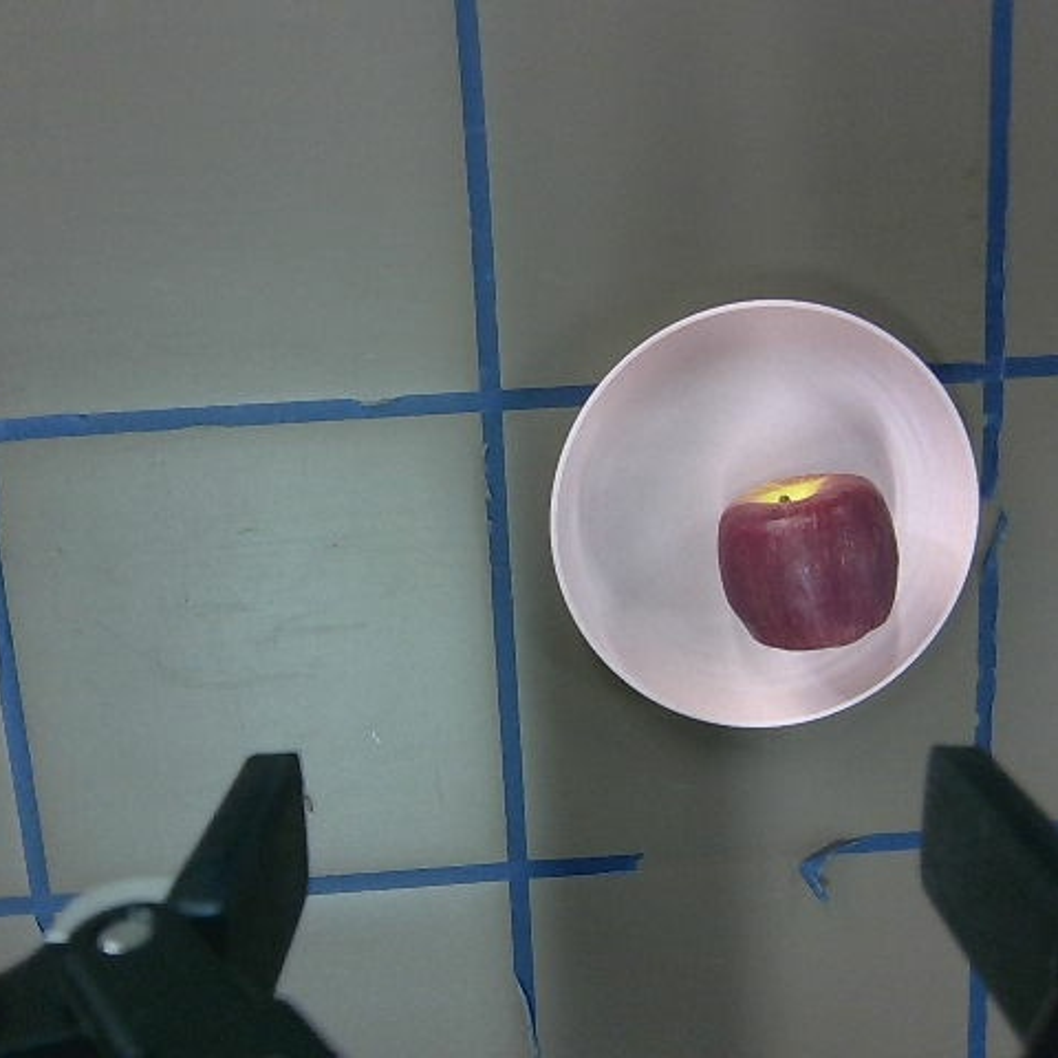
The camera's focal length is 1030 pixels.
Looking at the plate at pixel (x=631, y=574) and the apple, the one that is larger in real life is the plate.
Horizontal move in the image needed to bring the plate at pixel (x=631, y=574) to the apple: right.
